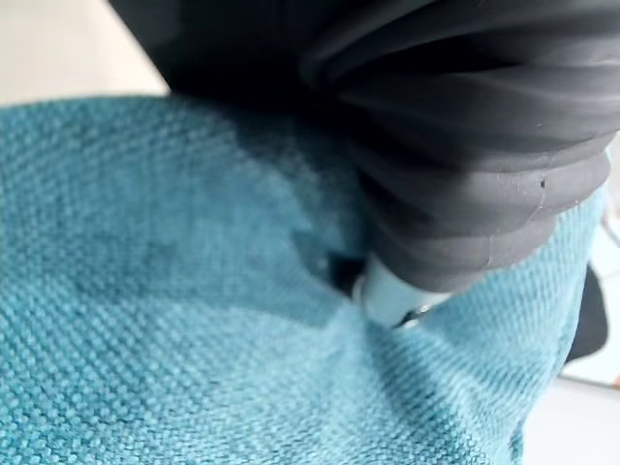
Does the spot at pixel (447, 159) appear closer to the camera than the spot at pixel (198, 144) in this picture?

Yes

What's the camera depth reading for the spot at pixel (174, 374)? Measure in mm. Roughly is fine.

80

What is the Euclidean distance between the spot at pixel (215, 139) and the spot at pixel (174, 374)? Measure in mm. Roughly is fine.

63

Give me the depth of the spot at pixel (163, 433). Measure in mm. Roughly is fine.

77

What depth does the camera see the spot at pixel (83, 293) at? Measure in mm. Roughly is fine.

77

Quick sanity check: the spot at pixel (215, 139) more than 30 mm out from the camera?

Yes

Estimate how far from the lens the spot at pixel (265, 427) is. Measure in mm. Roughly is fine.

86

